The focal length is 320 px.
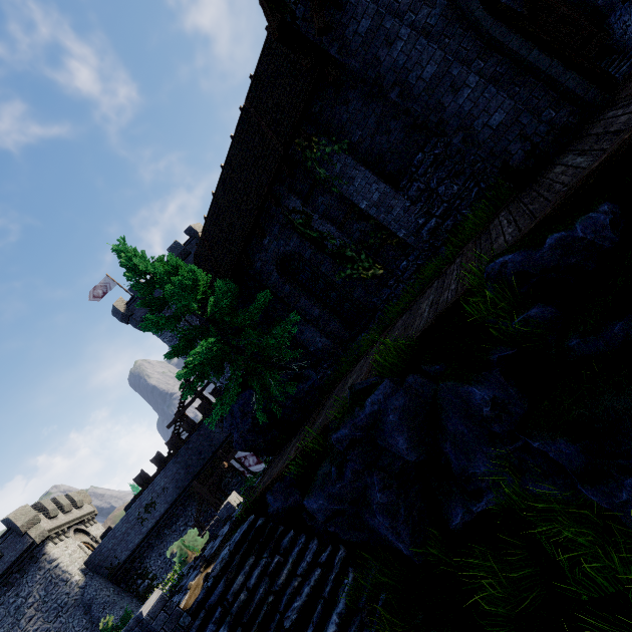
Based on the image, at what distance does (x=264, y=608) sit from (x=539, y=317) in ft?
21.2

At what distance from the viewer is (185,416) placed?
3345cm

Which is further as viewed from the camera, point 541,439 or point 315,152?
point 315,152

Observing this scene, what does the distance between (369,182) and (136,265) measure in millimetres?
8684

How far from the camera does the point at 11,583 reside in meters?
24.7

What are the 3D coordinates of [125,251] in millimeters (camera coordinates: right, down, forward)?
(-6893, -2338, 11657)

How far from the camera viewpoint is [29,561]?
1000 inches

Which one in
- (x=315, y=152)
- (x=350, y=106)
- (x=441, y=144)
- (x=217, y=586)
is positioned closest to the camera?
(x=217, y=586)

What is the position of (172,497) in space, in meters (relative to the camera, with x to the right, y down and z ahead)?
(-12.96, 16.29, 28.98)

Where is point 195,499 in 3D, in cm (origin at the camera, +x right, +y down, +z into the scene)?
(-1111, 1681, 2956)

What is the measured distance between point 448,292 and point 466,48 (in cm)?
420

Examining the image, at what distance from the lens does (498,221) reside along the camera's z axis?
6066 mm

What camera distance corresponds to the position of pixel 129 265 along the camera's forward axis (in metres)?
11.5

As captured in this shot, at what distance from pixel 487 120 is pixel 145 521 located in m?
36.0

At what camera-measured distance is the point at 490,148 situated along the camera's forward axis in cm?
589

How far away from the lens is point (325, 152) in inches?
389

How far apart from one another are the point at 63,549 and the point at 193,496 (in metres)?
10.6

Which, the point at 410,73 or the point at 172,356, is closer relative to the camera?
the point at 410,73

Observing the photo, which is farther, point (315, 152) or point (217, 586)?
point (315, 152)

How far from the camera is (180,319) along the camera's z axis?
1148 centimetres

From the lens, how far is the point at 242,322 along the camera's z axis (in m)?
11.4

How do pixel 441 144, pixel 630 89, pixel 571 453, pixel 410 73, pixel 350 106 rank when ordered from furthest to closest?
pixel 350 106 → pixel 441 144 → pixel 410 73 → pixel 630 89 → pixel 571 453

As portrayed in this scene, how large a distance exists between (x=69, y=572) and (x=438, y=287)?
3596 centimetres
